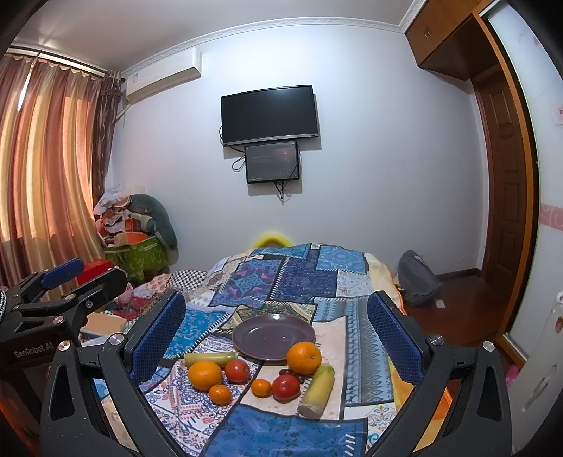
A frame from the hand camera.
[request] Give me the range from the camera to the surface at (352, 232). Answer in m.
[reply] 1.647 metres.
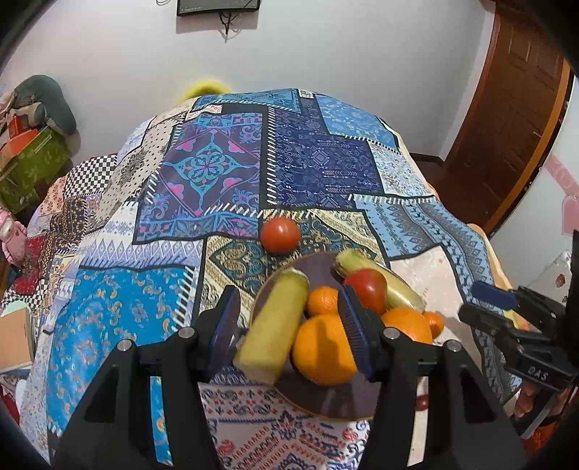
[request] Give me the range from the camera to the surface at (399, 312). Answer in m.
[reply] 0.169 metres.
